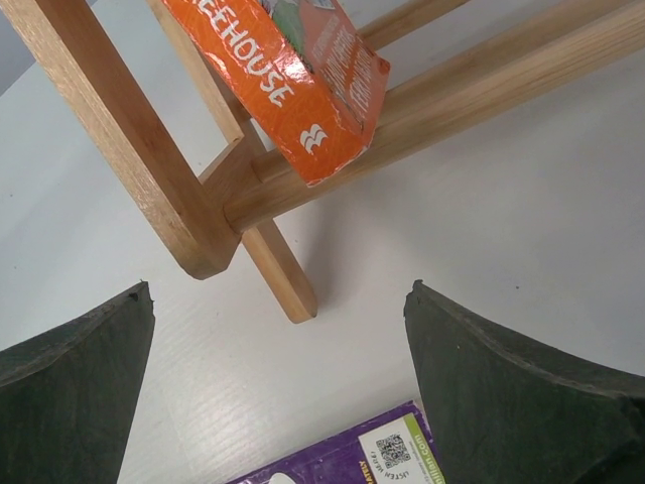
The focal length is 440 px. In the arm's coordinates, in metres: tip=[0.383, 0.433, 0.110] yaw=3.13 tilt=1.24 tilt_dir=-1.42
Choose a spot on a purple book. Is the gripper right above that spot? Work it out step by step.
Purple book: pixel (380, 453)
Going straight down, the gripper lands at: (360, 324)
Error right in the picture ≈ 0.012 m
Error up in the picture ≈ -0.061 m
Picture right, in the arm's axes = (cos(yaw), sin(yaw)) = (cos(3.13), sin(3.13)) = (-1.000, 0.012)
Picture up, in the arm's axes = (-sin(yaw), cos(yaw)) = (-0.012, -1.000)
Move = error right × picture right + error up × picture up = 0.012 × (-1.000, 0.012) + (-0.061) × (-0.012, -1.000) = (-0.011, 0.061) m
Goal = tip + move = (0.383, 0.433) + (-0.011, 0.061) = (0.372, 0.494) m
Length of the move = √((-0.011)² + 0.061²) = 0.062 m
Lined up (within 0.02 m)? 0.062 ≥ 0.02, so no
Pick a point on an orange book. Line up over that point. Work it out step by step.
Orange book: pixel (303, 73)
Going straight down, the gripper lands at: (360, 324)
Error right in the picture ≈ 0.024 m, after correcting for the viewing angle (in raw pixels, the point is left of the landing spot)
Error up in the picture ≈ 0.055 m
Picture right, in the arm's axes = (cos(yaw), sin(yaw)) = (cos(3.13), sin(3.13)) = (-1.000, 0.012)
Picture up, in the arm's axes = (-sin(yaw), cos(yaw)) = (-0.012, -1.000)
Move = error right × picture right + error up × picture up = 0.024 × (-1.000, 0.012) + 0.055 × (-0.012, -1.000) = (-0.025, -0.055) m
Goal = tip + move = (0.383, 0.433) + (-0.025, -0.055) = (0.358, 0.378) m
Length of the move = √((-0.025)² + (-0.055)²) = 0.060 m
Lined up to begin with (within 0.02 m)? 0.060 ≥ 0.02, so no
